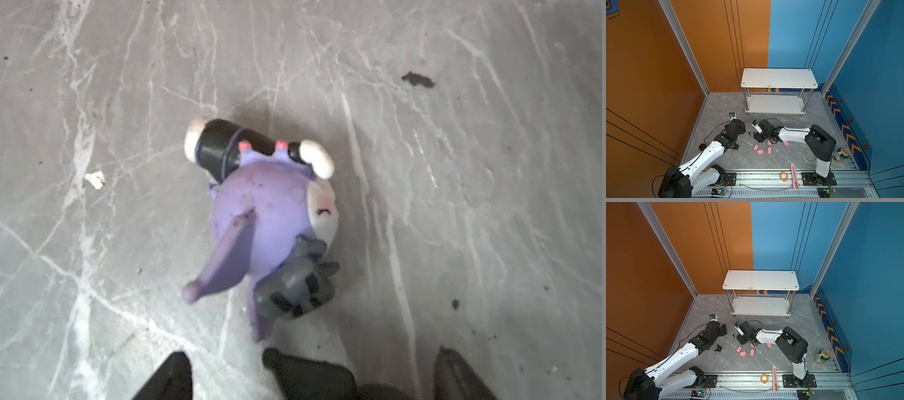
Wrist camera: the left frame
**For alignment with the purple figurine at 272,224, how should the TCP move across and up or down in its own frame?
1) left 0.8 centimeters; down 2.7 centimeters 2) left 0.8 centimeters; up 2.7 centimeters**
2

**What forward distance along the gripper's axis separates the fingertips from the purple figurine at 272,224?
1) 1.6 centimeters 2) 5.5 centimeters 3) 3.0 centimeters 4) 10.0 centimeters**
1

